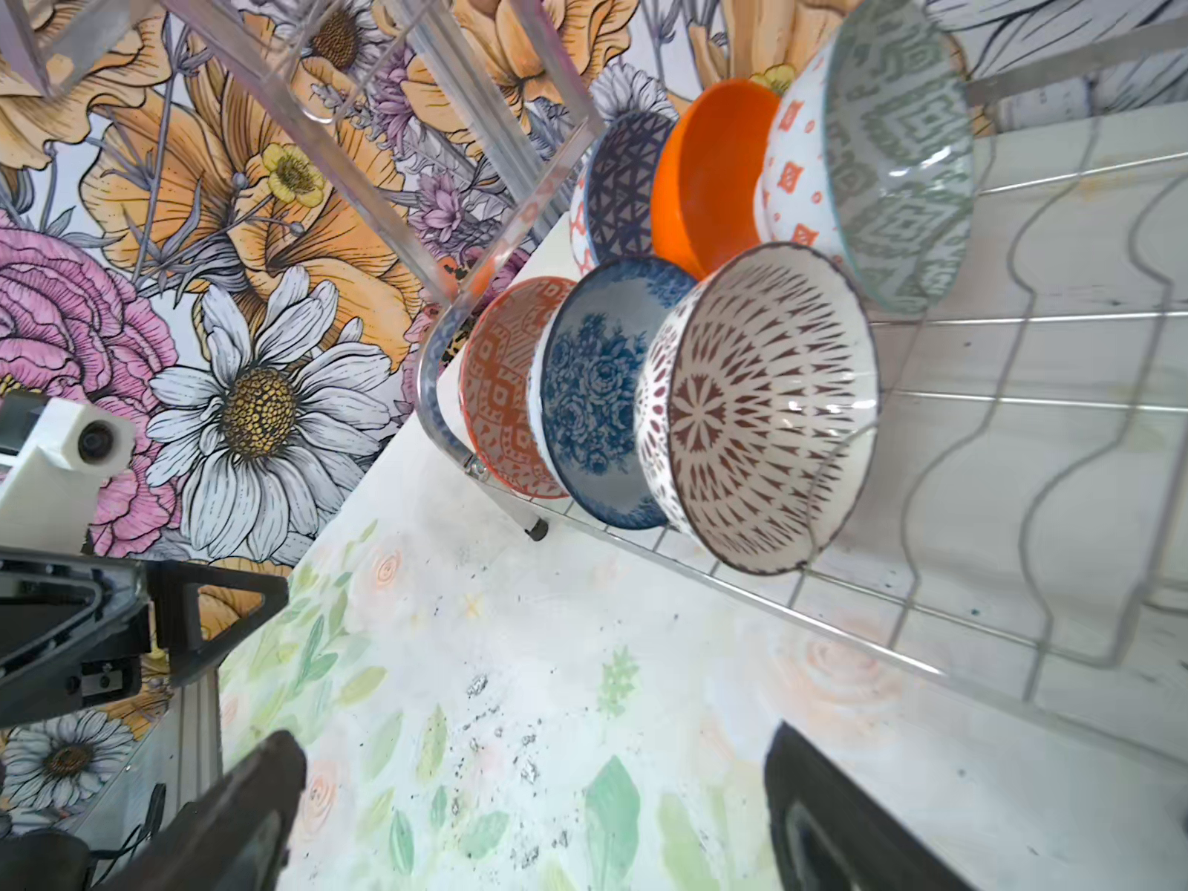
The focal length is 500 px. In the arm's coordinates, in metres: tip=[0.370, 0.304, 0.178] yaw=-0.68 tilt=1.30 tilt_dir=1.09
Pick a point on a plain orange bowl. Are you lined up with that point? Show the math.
Plain orange bowl: at (711, 162)
Spot straight below the gripper: (787, 869)
Offset right in the picture ≈ 0.093 m (as if seen from straight overhead; perspective puts the point's pixel left of the landing spot)
Offset up in the picture ≈ 0.268 m
Picture right, in the arm's axes = (cos(yaw), sin(yaw)) = (cos(-0.68), sin(-0.68)) = (0.778, -0.629)
Picture up, in the arm's axes = (-sin(yaw), cos(yaw)) = (0.629, 0.778)
Move = offset right × picture right + offset up × picture up = 0.093 × (0.778, -0.629) + 0.268 × (0.629, 0.778) = (0.241, 0.150) m
New position = tip + move = (0.370, 0.304) + (0.241, 0.150) = (0.611, 0.454) m
Length of the move = √(0.241² + 0.150²) = 0.284 m
Lined up (within 0.02 m)? 0.284 ≥ 0.02, so no
